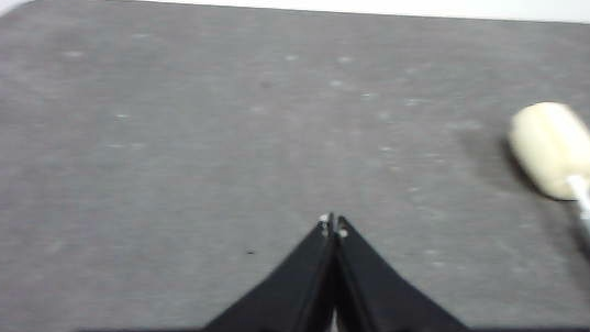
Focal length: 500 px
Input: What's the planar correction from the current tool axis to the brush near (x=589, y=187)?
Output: 19.1 cm right; 9.8 cm down
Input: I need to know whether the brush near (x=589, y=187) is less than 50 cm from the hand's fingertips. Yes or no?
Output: yes
